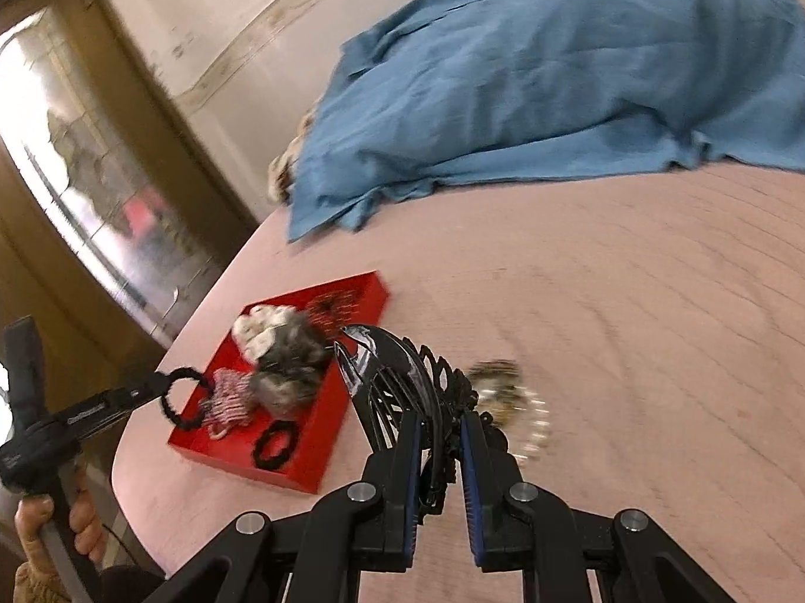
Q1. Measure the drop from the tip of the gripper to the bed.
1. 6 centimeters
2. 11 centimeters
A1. 2

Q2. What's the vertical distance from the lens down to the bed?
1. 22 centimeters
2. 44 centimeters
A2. 1

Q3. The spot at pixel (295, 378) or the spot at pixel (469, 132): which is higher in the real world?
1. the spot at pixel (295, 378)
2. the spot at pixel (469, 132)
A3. 2

